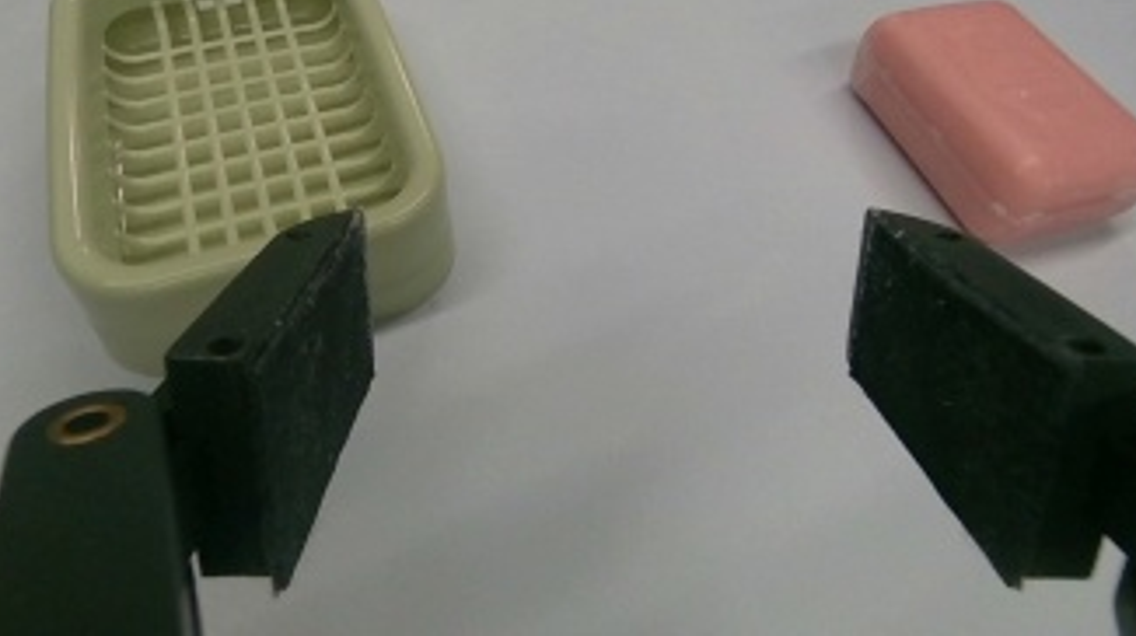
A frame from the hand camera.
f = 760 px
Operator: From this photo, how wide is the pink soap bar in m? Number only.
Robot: 0.079
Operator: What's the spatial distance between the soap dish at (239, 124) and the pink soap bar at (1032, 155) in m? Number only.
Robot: 0.212
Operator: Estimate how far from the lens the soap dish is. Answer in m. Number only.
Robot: 0.207
